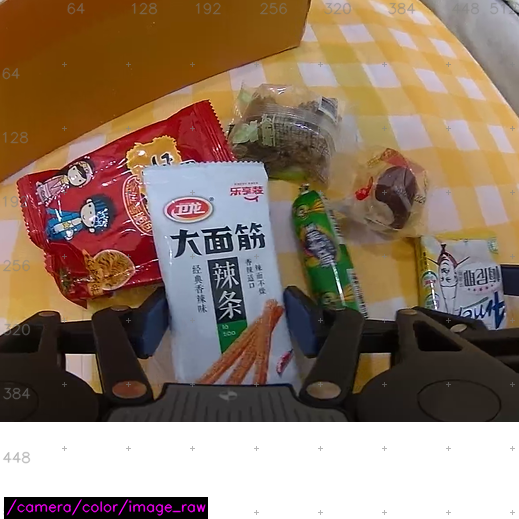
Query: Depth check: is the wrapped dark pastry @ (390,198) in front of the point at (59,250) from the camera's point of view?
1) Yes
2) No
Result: 2) No
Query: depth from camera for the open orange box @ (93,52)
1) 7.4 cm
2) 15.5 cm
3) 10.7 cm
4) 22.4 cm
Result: 2) 15.5 cm
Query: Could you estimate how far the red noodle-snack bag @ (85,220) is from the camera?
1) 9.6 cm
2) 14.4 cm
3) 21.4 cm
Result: 2) 14.4 cm
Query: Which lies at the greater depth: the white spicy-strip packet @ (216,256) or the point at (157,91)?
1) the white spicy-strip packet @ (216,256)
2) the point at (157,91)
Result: 2) the point at (157,91)
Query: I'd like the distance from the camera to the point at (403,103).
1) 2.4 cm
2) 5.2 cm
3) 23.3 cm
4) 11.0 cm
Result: 3) 23.3 cm
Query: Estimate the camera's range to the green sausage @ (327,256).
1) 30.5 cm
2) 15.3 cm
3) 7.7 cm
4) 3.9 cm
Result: 2) 15.3 cm
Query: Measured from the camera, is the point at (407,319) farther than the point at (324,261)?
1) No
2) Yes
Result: 1) No
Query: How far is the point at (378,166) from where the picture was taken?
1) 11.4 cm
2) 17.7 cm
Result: 2) 17.7 cm
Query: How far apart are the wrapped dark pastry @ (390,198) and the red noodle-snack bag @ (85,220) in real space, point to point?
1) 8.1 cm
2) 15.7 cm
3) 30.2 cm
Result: 2) 15.7 cm
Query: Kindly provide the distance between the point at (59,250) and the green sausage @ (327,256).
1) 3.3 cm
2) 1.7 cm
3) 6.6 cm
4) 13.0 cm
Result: 4) 13.0 cm
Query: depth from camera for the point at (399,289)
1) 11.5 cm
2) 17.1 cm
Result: 2) 17.1 cm
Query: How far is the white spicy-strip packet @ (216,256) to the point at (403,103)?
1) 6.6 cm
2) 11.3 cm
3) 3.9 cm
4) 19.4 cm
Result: 4) 19.4 cm
